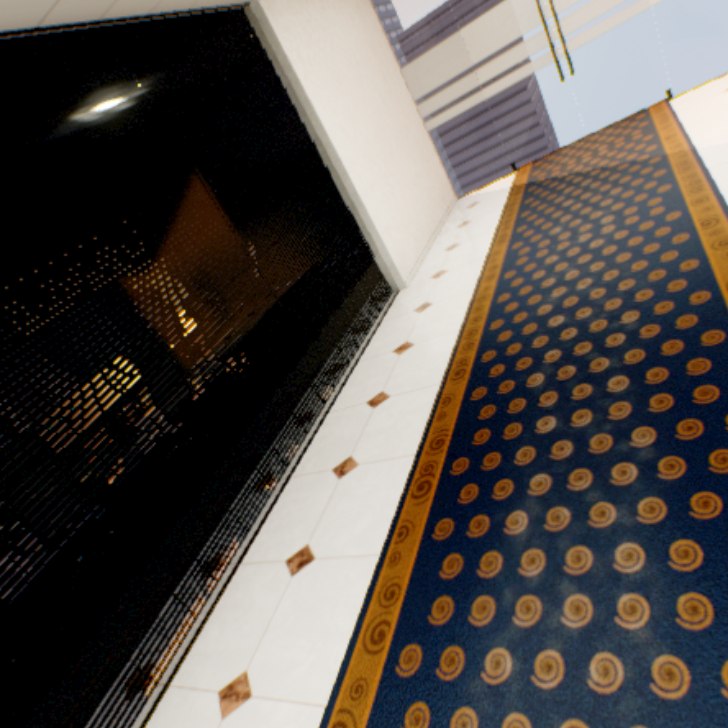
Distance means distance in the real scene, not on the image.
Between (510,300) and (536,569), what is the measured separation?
2.64 m

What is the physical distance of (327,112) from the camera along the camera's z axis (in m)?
5.45

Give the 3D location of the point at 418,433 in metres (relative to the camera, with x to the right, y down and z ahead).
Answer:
(0.35, 0.46, 3.36)

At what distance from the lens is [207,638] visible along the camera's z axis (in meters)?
2.70

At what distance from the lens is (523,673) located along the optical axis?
5.78 feet

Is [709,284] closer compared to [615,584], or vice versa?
[615,584]

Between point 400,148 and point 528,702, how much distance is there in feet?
21.3

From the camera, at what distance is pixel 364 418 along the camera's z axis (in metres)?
3.89

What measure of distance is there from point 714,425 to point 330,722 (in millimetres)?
2002

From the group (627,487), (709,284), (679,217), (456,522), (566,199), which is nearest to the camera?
(627,487)

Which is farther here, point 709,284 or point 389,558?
point 709,284

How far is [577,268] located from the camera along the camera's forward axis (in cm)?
420

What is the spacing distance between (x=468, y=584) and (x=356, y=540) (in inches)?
30.4

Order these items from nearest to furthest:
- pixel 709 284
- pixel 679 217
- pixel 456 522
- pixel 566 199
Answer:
pixel 456 522, pixel 709 284, pixel 679 217, pixel 566 199

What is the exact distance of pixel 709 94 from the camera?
20.5ft

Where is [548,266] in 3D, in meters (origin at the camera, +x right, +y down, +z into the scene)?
(1.53, -0.80, 4.50)

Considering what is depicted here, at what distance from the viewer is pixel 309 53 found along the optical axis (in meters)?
5.45

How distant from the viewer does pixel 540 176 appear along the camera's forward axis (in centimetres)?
697

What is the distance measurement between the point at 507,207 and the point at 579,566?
534 centimetres

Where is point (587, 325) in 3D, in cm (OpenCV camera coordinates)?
(143, -23, 343)

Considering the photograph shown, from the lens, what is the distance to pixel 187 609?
2832 millimetres

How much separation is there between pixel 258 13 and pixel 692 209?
13.2 feet
